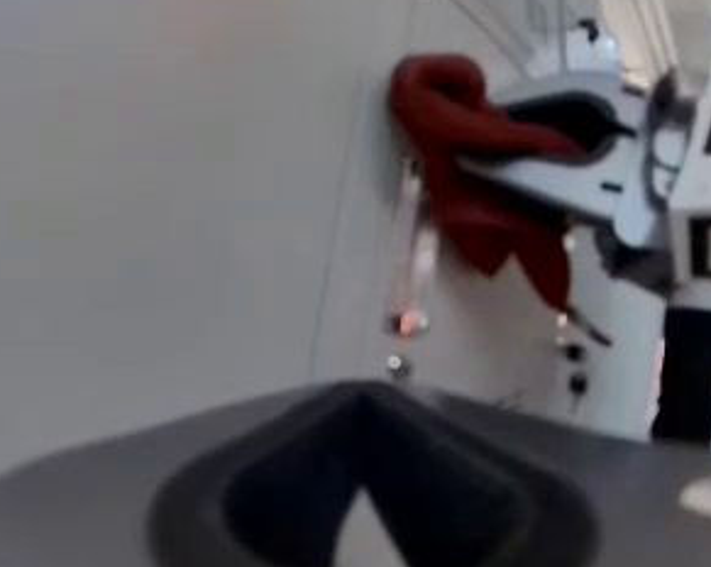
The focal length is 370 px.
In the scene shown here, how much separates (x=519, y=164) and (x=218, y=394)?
189 mm

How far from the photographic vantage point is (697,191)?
112 mm

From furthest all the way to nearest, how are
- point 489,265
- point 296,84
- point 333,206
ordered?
point 489,265, point 333,206, point 296,84

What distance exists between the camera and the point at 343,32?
169 millimetres

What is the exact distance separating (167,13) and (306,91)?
0.242 ft

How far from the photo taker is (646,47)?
4.260 m

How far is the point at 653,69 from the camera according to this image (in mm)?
4725

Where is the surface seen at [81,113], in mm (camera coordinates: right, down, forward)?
(-99, -56, 104)

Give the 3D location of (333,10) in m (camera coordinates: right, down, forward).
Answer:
(-0.012, -0.145, 0.162)

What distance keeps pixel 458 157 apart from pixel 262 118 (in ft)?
0.386

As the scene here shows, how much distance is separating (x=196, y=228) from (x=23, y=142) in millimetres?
72

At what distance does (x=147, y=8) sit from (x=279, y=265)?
0.125 meters

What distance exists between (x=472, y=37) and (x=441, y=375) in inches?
10.48

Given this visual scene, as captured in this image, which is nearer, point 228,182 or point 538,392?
point 228,182

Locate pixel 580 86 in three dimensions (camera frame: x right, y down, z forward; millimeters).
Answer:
(136, -111, 178)

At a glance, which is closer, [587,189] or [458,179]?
[587,189]

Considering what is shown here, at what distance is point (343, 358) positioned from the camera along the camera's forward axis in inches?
7.92

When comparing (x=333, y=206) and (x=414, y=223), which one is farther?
(x=414, y=223)

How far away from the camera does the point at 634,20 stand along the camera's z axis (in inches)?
147.40

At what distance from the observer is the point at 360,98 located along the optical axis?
183 mm

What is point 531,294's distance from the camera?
0.354m

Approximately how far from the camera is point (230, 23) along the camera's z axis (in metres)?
0.131

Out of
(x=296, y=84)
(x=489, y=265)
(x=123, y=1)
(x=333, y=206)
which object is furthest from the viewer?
(x=489, y=265)
